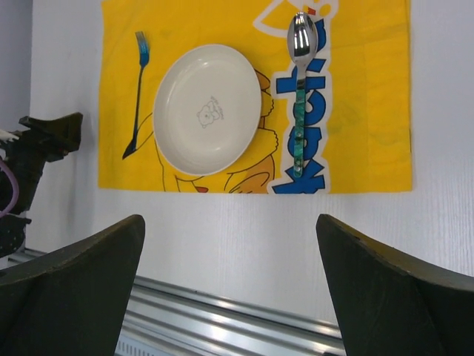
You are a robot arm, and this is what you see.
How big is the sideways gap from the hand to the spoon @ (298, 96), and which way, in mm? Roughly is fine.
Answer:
Right: 87 mm
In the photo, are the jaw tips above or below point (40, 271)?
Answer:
Above
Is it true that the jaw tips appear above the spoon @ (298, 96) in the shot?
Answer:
No
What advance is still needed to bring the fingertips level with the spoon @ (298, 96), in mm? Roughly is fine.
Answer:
Approximately 253 mm
